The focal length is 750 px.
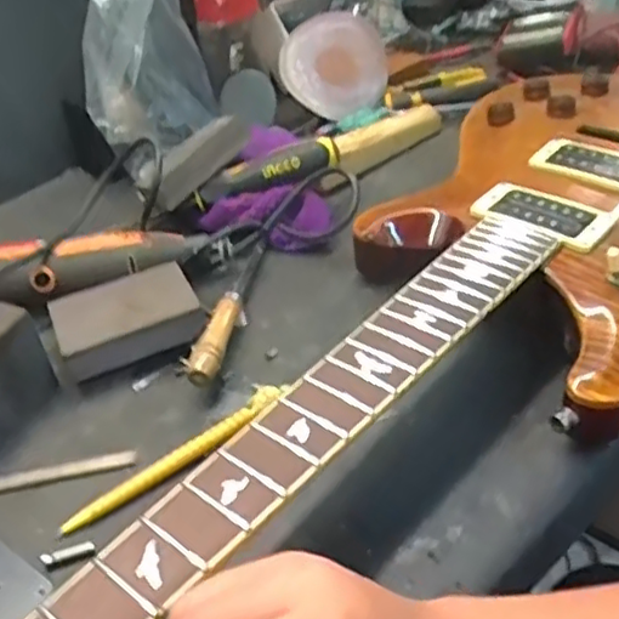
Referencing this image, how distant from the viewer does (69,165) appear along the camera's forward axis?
78.8cm

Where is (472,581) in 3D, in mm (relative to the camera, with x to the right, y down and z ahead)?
(85, 143, 393)

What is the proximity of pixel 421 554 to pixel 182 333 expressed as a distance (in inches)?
9.04

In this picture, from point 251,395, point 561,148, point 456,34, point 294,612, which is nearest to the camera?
point 294,612

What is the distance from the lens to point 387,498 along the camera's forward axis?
46.4 centimetres

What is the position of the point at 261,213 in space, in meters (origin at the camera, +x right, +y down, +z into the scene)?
(-0.041, -0.082, 0.643)

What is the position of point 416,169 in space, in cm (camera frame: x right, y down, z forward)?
(10.3, -13.4, 72.1)

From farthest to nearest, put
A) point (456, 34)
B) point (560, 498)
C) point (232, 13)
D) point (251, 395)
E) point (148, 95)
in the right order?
point (456, 34) → point (232, 13) → point (148, 95) → point (251, 395) → point (560, 498)

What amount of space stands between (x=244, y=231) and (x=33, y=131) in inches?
10.98

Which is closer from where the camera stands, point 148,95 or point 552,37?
point 148,95

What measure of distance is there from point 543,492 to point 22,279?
405 mm

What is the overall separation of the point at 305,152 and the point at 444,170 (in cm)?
15.6

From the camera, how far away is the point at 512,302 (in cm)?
51.0

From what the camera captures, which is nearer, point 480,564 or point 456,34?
point 480,564

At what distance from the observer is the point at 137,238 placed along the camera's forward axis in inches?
23.42

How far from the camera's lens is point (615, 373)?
42.9 centimetres

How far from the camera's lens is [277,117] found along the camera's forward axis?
81.1 cm

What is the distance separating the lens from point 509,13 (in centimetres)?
92.6

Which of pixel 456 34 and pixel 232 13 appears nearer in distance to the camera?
pixel 232 13

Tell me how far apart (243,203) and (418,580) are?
1.188 feet

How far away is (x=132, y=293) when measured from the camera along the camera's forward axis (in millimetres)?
557

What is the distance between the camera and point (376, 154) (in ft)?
2.32

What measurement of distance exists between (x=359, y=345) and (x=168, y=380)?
0.16 metres
